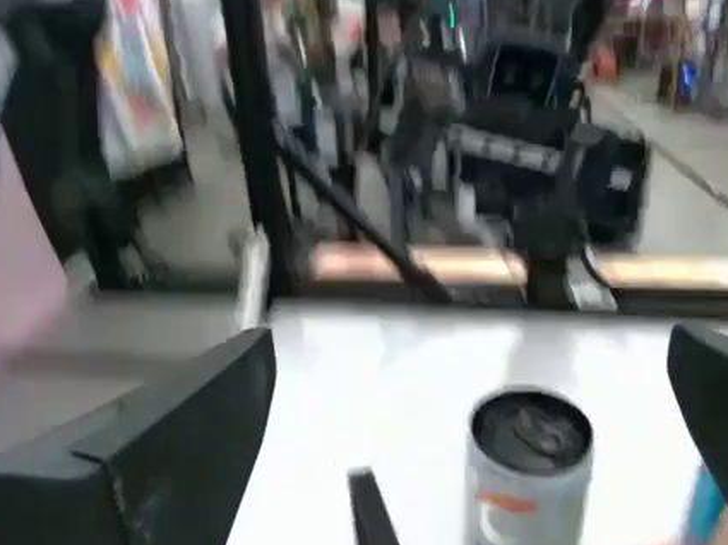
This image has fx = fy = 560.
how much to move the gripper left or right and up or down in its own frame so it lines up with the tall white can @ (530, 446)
right 3.9 centimeters, down 10.2 centimeters
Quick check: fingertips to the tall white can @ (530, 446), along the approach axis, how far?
10.4 centimeters
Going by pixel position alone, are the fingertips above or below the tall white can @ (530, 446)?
above
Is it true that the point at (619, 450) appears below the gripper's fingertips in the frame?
yes
